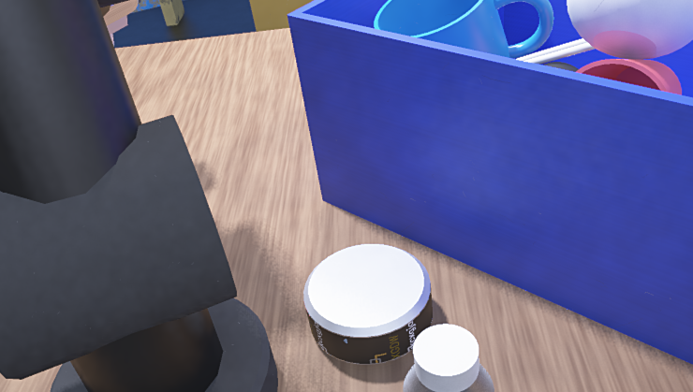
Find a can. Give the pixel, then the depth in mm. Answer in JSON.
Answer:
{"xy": [368, 303], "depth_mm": 419}

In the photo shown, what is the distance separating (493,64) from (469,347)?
0.535 feet

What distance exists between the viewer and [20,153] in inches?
11.25

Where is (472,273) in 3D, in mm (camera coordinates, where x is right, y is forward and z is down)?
(92, 477, 57)

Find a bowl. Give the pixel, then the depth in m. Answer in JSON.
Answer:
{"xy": [638, 8], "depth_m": 0.410}

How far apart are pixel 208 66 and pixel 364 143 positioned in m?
0.405

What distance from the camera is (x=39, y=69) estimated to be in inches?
11.06

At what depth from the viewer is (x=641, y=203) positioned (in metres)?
0.357

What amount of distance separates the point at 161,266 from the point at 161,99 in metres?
0.507

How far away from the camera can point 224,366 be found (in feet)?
1.292

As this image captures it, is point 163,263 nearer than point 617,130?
Yes

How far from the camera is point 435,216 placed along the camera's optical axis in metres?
0.479

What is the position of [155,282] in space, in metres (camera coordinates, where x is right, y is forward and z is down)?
(-0.088, 0.303, 0.040)

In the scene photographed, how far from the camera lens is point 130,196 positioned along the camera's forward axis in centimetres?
29.6

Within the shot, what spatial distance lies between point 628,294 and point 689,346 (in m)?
0.044

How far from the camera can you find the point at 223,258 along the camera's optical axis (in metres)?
0.311

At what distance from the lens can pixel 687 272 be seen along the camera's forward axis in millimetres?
361

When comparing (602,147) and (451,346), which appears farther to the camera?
(602,147)
